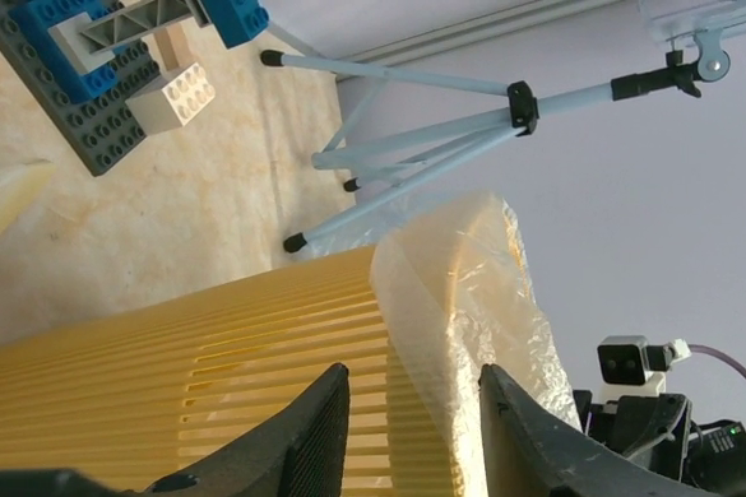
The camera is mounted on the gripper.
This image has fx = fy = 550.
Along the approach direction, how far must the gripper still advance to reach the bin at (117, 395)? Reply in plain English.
Measured along the approach axis, the fingertips are short of the bin at (117, 395) by 3.6 centimetres.
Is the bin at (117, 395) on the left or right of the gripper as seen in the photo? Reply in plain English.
Relative to the end effector, the bin at (117, 395) falls on the left.
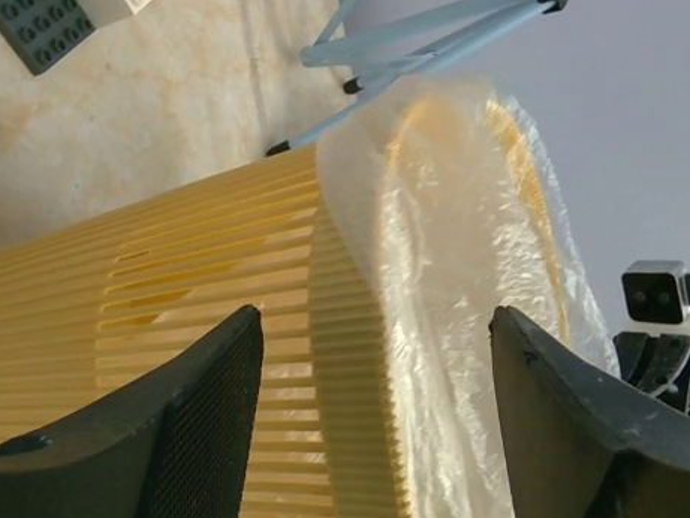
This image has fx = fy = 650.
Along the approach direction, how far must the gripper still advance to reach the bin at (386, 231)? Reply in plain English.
Measured along the approach axis, the fingertips are short of the bin at (386, 231) by 3.0 centimetres.
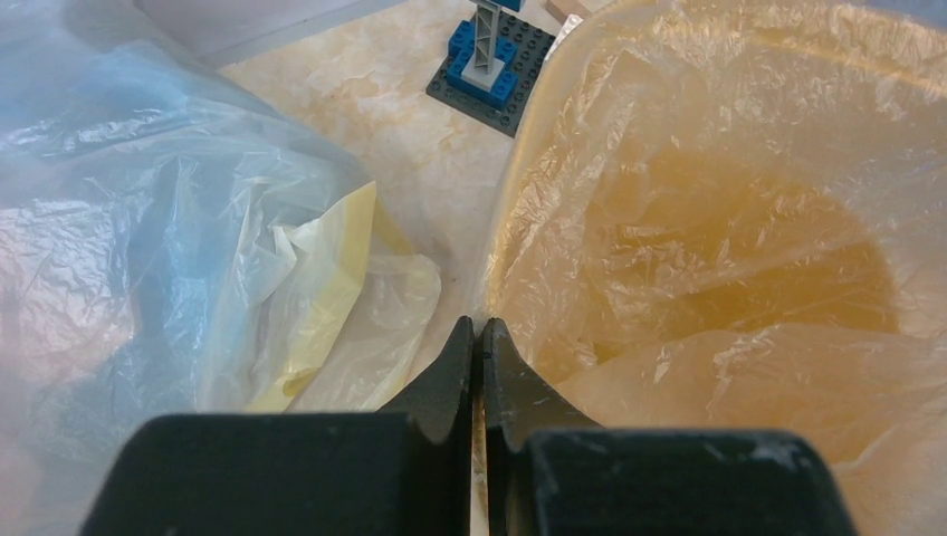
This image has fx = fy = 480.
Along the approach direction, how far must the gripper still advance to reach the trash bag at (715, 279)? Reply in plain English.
Measured along the approach axis, the fingertips are short of the trash bag at (715, 279) by 7.2 centimetres.
